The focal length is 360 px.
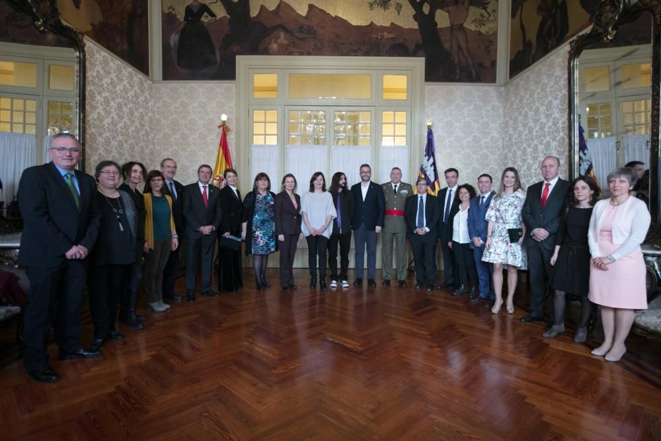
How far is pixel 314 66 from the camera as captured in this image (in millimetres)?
6750

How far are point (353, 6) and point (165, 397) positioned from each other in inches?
272

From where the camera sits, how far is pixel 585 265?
3240 mm

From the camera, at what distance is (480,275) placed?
4.65 metres

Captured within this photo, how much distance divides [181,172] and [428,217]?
4662 mm

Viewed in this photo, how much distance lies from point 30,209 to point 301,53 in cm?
549

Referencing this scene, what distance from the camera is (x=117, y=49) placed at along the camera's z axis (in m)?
5.64

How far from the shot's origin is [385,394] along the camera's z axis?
2328 millimetres

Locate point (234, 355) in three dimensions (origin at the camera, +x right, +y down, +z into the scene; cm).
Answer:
(-78, 109, 291)

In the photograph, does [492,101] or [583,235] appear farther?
[492,101]

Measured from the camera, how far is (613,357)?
289 cm

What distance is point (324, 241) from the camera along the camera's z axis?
5.12 metres

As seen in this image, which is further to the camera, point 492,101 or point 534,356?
point 492,101

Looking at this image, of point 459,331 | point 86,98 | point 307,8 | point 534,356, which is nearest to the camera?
point 534,356

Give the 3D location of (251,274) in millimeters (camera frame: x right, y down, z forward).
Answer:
(-1379, 934, 6270)

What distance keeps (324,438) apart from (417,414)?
1.94 feet

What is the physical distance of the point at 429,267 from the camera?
5.21 meters

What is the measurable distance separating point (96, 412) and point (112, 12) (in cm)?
584

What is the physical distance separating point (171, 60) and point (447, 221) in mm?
5740

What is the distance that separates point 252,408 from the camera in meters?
2.15

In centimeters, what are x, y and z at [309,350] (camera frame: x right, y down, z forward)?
(-17, 108, 300)

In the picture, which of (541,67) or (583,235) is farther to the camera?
(541,67)

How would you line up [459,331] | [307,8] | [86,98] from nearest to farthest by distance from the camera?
[459,331], [86,98], [307,8]
